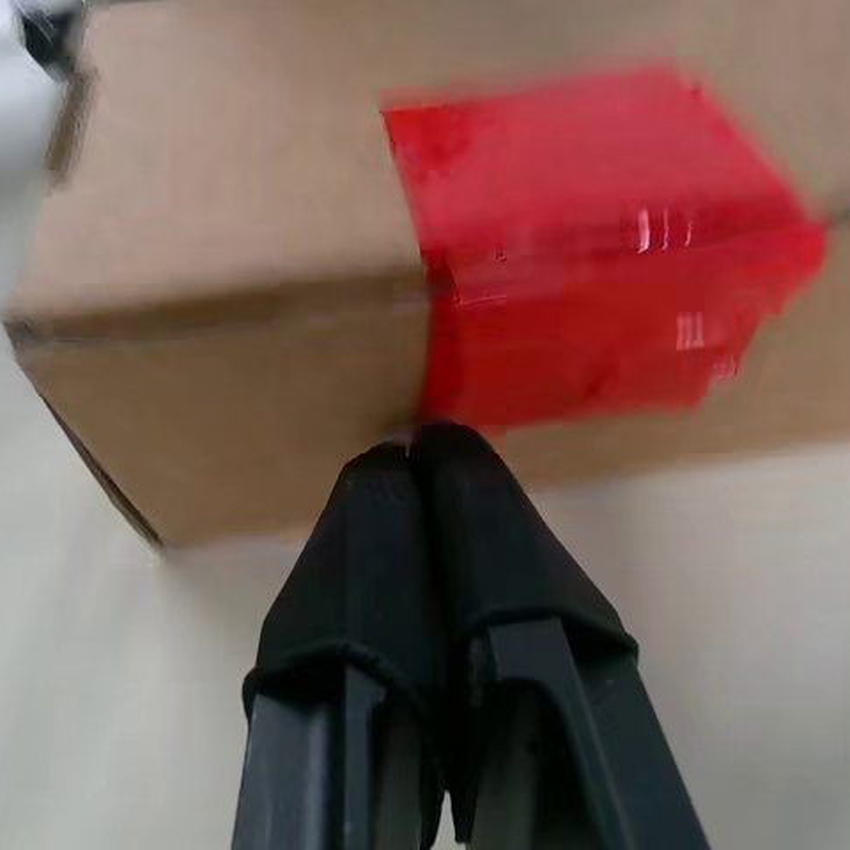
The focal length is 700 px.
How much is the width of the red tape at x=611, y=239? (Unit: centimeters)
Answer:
4.2 cm.
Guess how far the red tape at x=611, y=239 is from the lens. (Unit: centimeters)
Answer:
7.4 cm.
